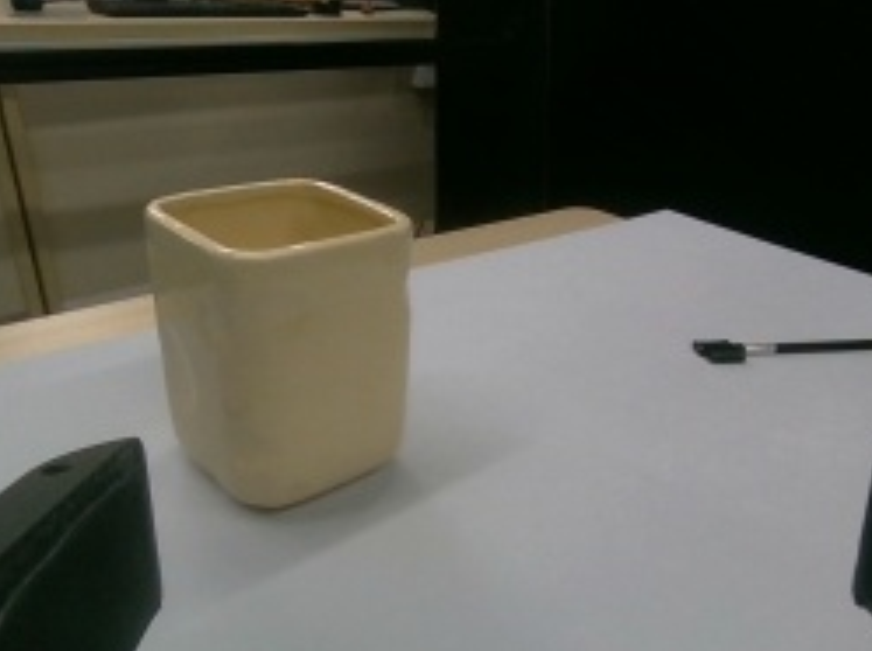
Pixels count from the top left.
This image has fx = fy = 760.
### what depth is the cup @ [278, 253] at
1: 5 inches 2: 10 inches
2

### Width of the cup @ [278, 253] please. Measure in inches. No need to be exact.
4 inches

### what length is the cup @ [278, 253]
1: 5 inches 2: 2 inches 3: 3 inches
1

